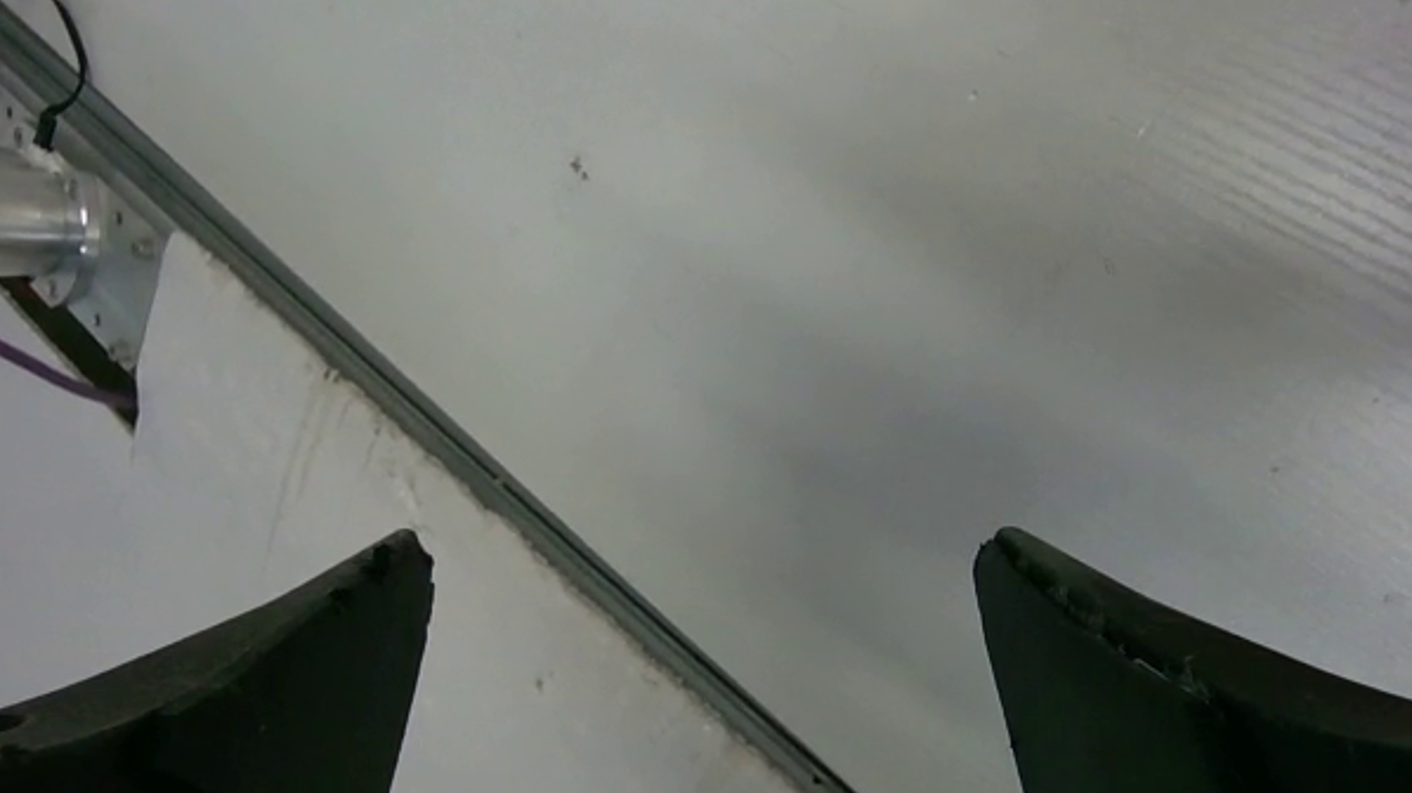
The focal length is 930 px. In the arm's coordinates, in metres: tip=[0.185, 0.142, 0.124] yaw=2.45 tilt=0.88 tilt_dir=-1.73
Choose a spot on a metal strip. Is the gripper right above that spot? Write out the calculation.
Metal strip: at (152, 173)
Where the gripper would land: (956, 438)
Gap right in the picture ≈ -0.401 m
Gap up in the picture ≈ 0.104 m
Picture right, in the arm's axes = (cos(yaw), sin(yaw)) = (cos(2.45), sin(2.45)) = (-0.770, 0.638)
Picture up, in the arm's axes = (-sin(yaw), cos(yaw)) = (-0.638, -0.770)
Move = gap right * picture right + gap up * picture up = -0.401 * (-0.770, 0.638) + 0.104 * (-0.638, -0.770) = (0.242, -0.336) m
Target = tip + move = (0.185, 0.142) + (0.242, -0.336) = (0.427, -0.194) m
Length of the move = sqrt(0.242^2 + (-0.336)^2) = 0.414 m
Lined up (within 0.02 m)? 0.414 >= 0.02, so no
